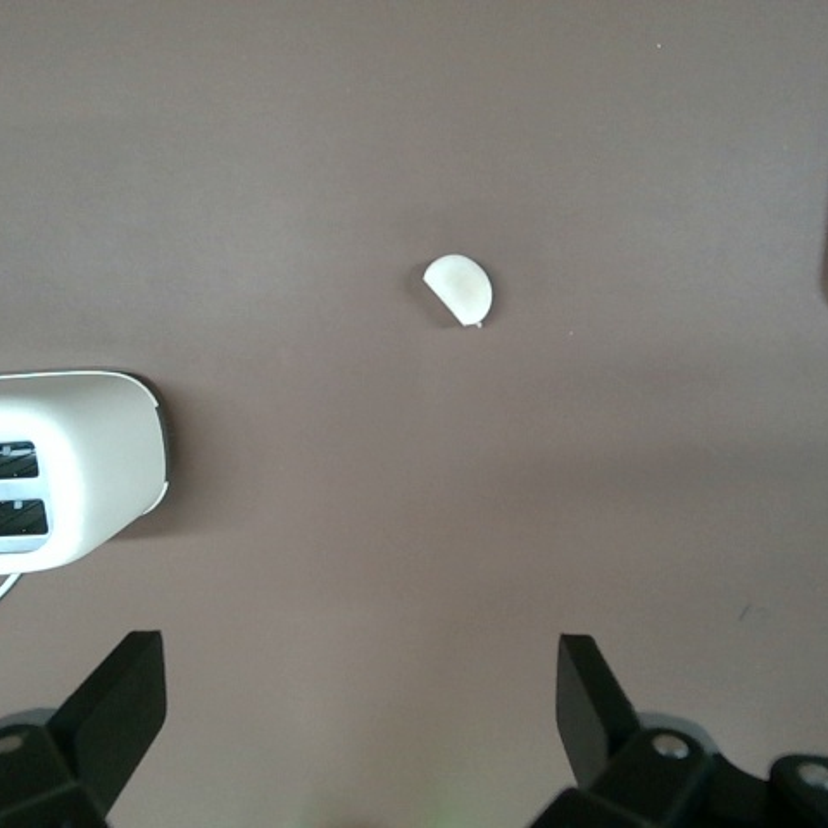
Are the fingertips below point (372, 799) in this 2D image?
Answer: No.
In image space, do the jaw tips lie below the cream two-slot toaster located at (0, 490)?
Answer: Yes.
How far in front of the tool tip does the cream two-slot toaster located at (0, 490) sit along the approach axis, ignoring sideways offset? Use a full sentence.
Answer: The gripper's remaining advance to be level with the cream two-slot toaster located at (0, 490) is 0.309 m.
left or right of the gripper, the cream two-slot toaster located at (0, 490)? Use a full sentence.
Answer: Aligning the TCP with the cream two-slot toaster located at (0, 490) requires a shift to the left.
